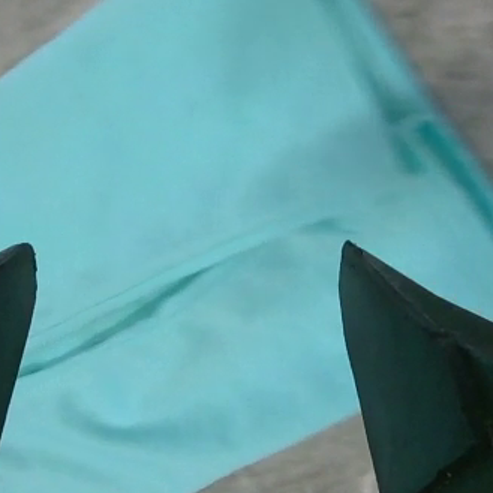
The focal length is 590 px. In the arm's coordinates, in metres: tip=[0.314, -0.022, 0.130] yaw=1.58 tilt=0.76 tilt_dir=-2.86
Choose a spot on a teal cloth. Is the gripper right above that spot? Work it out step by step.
Teal cloth: pixel (188, 155)
Where the gripper would land: (264, 189)
Gap right in the image ~ -0.035 m
Gap up in the image ~ 0.014 m
Image right, in the arm's axes = (cos(yaw), sin(yaw)) = (cos(1.58), sin(1.58)) = (-0.009, 1.000)
Image up, in the arm's axes = (-sin(yaw), cos(yaw)) = (-1.000, -0.009)
Move = gap right * image right + gap up * image up = -0.035 * (-0.009, 1.000) + 0.014 * (-1.000, -0.009) = (-0.014, -0.035) m
New position = tip + move = (0.314, -0.022) + (-0.014, -0.035) = (0.300, -0.057) m
Distance to move = sqrt((-0.014)**2 + (-0.035)**2) = 0.038 m
Lined up (within 0.02 m)? 0.038 >= 0.02, so no
